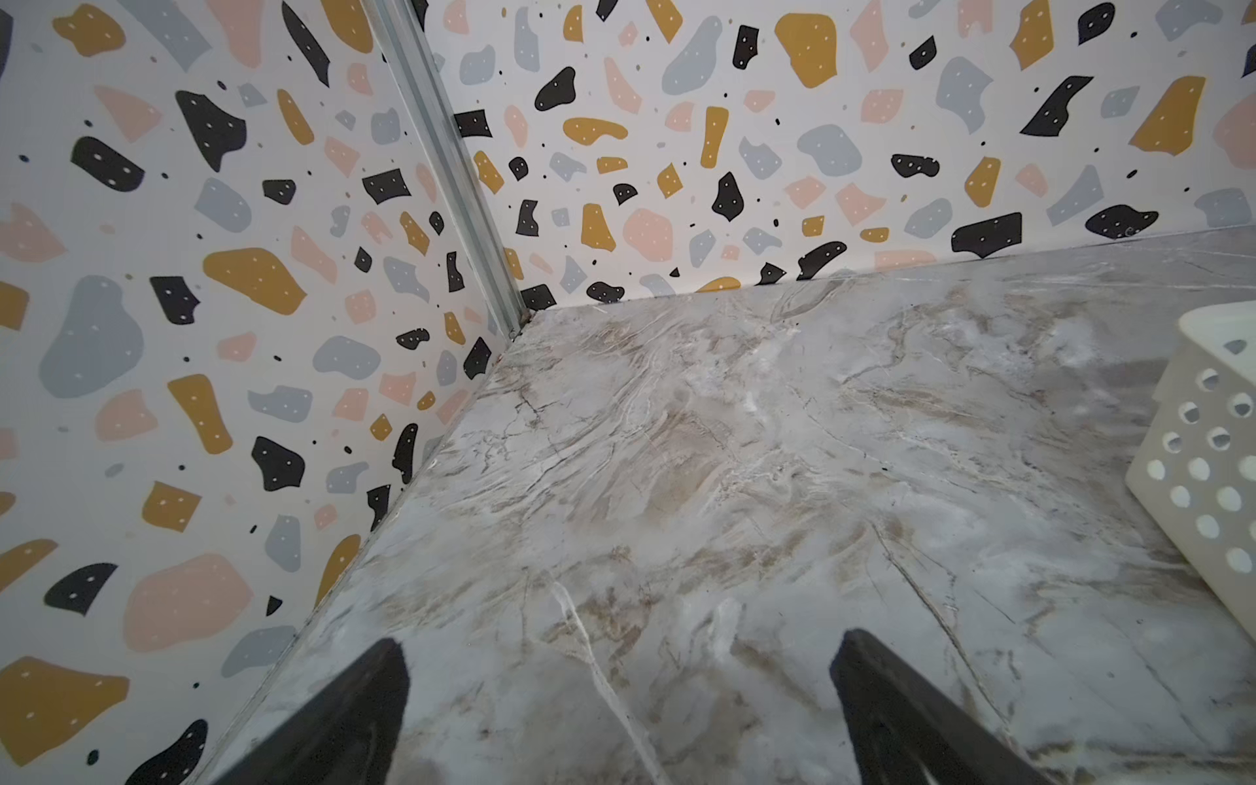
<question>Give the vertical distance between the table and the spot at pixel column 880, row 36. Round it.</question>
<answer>0.17 m</answer>
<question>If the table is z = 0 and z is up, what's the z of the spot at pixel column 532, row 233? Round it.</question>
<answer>0.08 m</answer>
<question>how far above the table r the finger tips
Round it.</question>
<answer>0.12 m</answer>
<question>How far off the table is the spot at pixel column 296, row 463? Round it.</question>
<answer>0.04 m</answer>
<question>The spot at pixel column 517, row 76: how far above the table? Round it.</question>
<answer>0.22 m</answer>
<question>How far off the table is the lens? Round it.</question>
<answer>0.21 m</answer>
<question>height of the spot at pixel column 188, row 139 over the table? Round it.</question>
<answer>0.24 m</answer>
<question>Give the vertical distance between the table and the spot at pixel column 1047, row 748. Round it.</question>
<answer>0.00 m</answer>
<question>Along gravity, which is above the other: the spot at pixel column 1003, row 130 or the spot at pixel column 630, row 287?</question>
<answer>the spot at pixel column 1003, row 130</answer>
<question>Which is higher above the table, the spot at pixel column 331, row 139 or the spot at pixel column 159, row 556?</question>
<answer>the spot at pixel column 331, row 139</answer>
